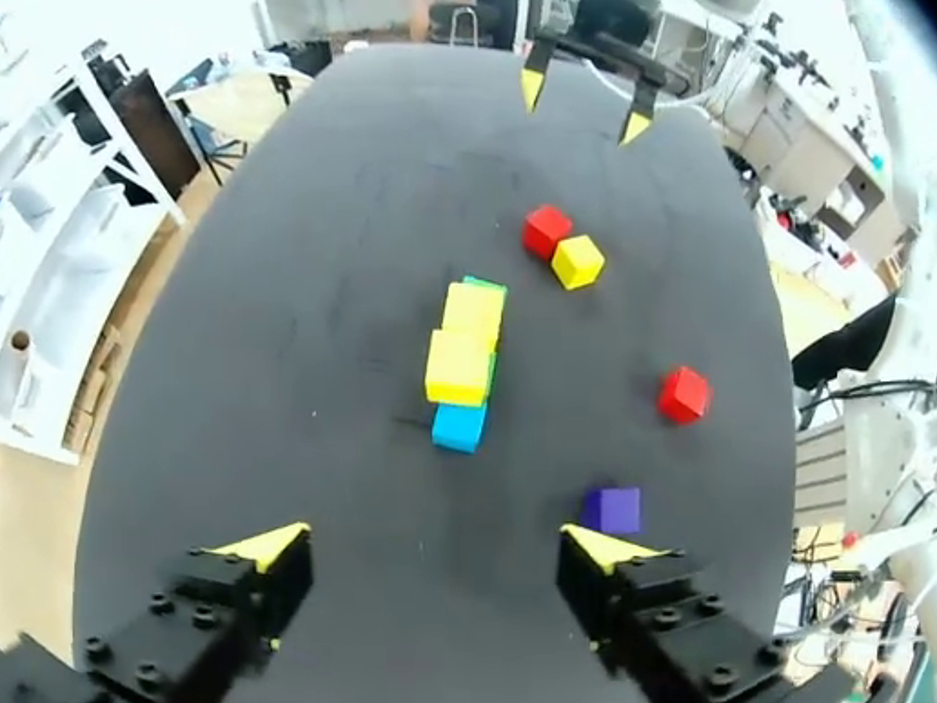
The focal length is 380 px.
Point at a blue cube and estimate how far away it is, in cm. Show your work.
Location: (458, 425)
Opposite edges: (435, 420), (481, 429)
Size in pixels = √((481 - 435)² + (429 - 420)²) = 47 px
Physical size ≈ 3.0 cm
Depth = focal length · physical size / size in pixels = 380 · 3.0 / 47 = 24.3 cm
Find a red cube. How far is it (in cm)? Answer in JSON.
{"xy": [547, 226], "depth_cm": 29.4}
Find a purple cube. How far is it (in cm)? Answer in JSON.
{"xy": [611, 509], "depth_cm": 22.1}
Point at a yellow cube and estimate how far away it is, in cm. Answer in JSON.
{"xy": [580, 262], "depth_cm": 28.0}
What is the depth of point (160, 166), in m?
1.213
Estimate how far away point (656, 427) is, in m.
0.267
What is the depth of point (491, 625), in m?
0.225
